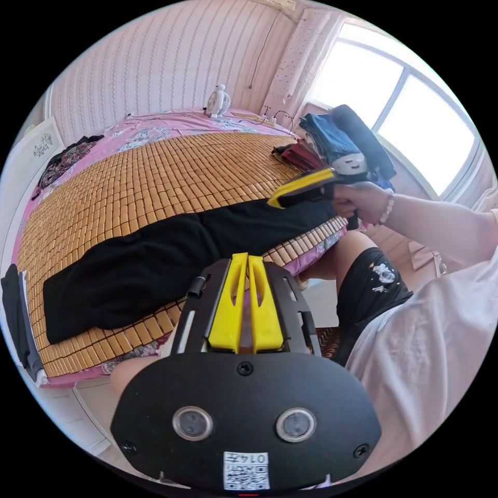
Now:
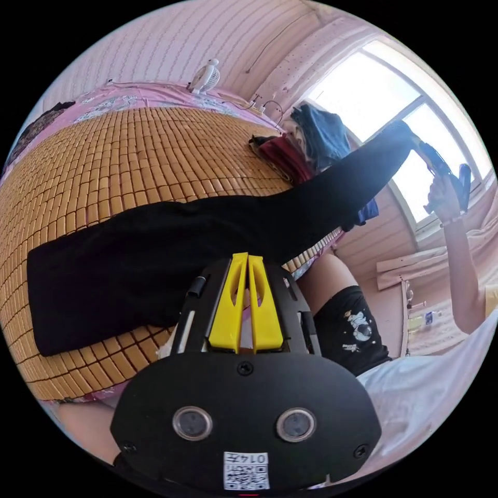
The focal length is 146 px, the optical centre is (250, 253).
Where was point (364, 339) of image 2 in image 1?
[389, 281]
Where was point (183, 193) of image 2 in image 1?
[238, 194]
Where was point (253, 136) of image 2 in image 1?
[274, 147]
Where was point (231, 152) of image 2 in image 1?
[261, 163]
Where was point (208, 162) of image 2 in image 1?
[248, 172]
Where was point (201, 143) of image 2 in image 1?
[238, 159]
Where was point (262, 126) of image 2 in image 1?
[279, 136]
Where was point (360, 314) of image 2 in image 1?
[383, 265]
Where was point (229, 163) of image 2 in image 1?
[262, 171]
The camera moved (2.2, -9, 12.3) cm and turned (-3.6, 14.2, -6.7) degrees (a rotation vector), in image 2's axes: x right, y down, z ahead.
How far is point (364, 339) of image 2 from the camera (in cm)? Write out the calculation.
In image 1: (389, 281)
Lens distortion: too large to triangulate
Depth ≈ 21.0 cm
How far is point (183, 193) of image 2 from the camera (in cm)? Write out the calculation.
In image 1: (238, 194)
Lens distortion: too large to triangulate
Depth ≈ 26.4 cm
